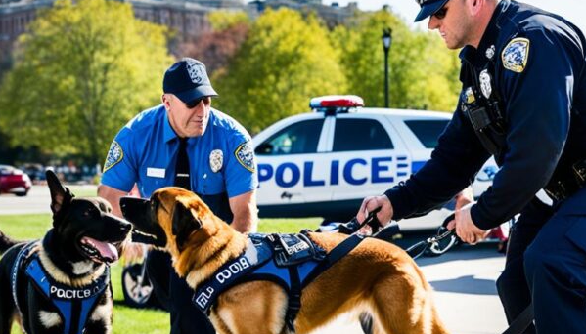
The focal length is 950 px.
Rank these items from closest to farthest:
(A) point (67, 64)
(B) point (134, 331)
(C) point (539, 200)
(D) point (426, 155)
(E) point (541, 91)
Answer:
(E) point (541, 91) < (C) point (539, 200) < (B) point (134, 331) < (D) point (426, 155) < (A) point (67, 64)

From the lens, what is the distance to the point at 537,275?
3.71 m

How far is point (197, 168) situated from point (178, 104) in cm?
38

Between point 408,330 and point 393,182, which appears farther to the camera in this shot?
point 393,182

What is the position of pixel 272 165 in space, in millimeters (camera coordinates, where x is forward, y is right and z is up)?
(13443, -292, 20)

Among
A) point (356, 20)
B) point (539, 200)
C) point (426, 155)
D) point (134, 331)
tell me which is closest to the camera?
point (539, 200)

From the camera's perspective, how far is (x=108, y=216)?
4.62 meters

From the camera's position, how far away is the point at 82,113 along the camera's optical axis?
195 feet

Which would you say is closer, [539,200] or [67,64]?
[539,200]

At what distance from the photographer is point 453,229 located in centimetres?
412

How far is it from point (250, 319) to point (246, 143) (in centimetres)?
109

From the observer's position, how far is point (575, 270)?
3.66 metres

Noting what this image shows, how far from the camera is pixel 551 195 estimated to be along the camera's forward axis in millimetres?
4043

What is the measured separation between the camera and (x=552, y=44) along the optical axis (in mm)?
3664

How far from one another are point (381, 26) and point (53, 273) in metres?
56.8

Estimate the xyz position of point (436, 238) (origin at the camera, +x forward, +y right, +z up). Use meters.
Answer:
(4.49, 0.68, -0.34)

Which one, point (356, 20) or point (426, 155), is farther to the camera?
point (356, 20)

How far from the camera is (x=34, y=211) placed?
1171 inches

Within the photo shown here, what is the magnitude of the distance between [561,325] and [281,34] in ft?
189

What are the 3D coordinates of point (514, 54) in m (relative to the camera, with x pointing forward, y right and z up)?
(3.67, 0.86, 0.44)

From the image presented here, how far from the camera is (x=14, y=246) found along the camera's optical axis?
5.34 meters

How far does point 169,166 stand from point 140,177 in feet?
0.67

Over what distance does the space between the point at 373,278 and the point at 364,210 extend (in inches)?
14.7
